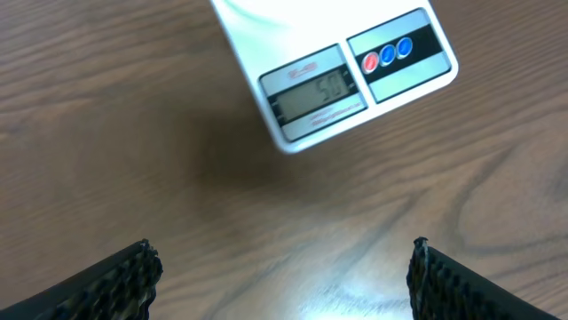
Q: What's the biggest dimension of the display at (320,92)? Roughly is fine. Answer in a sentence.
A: The object referred to as the display at (320,92) is roughly 5 cm long.
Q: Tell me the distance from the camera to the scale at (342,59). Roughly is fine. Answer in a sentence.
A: The distance between the lens and the scale at (342,59) is 22 cm.
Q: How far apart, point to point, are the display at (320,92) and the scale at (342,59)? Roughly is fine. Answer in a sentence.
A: Taking depth into account, the display at (320,92) and the scale at (342,59) are 3 cm apart.
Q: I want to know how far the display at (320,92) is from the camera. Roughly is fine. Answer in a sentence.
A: Measured from the camera, the display at (320,92) is 21 cm away.
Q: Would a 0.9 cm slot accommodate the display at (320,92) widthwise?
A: No.
